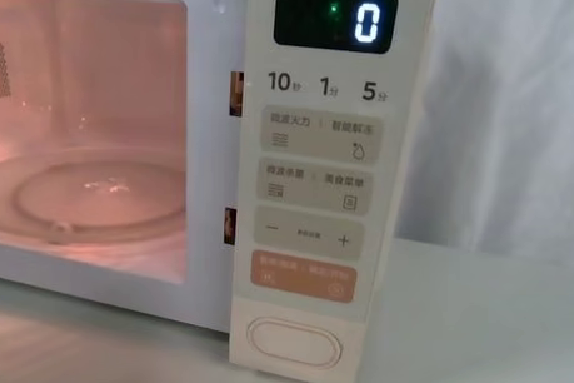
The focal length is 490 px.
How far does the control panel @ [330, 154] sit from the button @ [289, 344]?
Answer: 12.0 centimeters
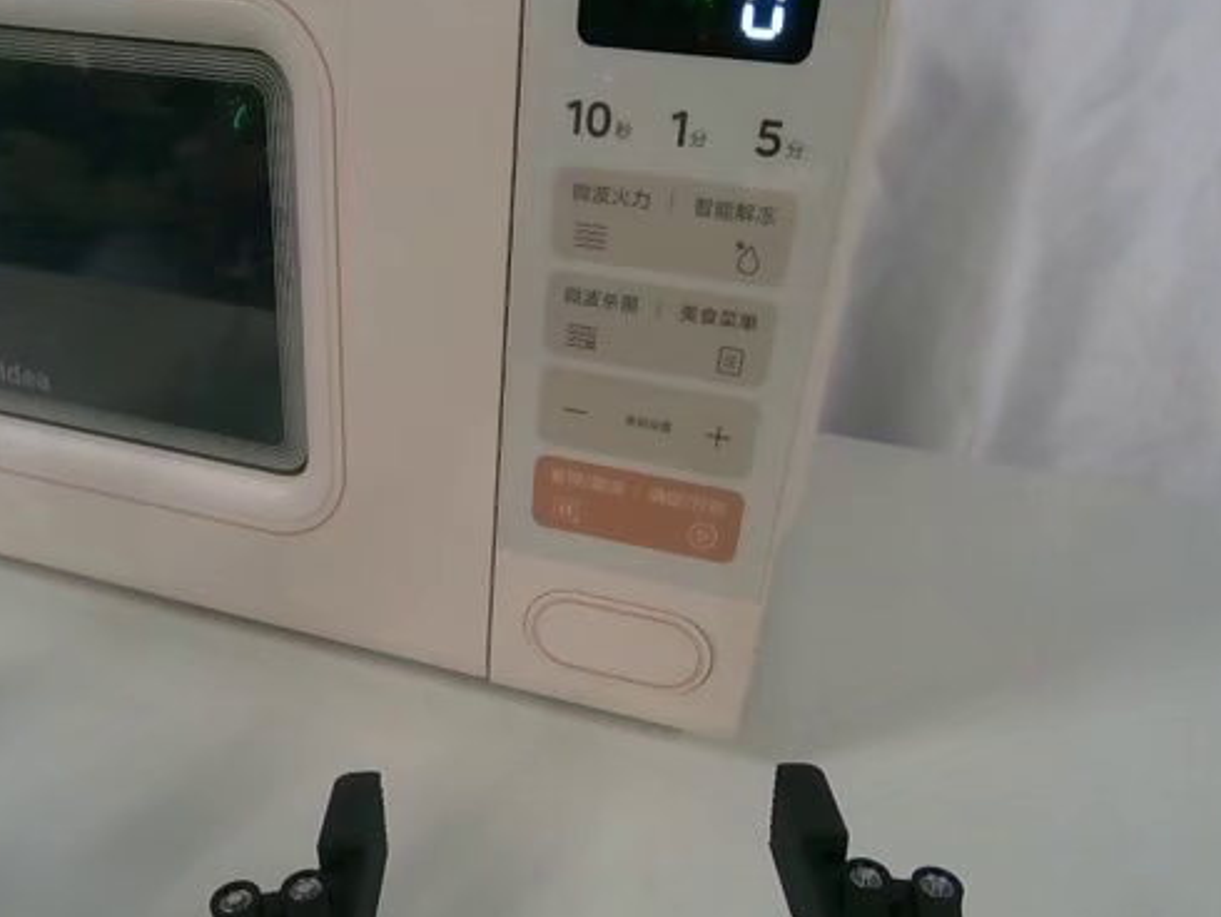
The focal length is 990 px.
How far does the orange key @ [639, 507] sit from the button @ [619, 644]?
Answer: 4.9 centimeters
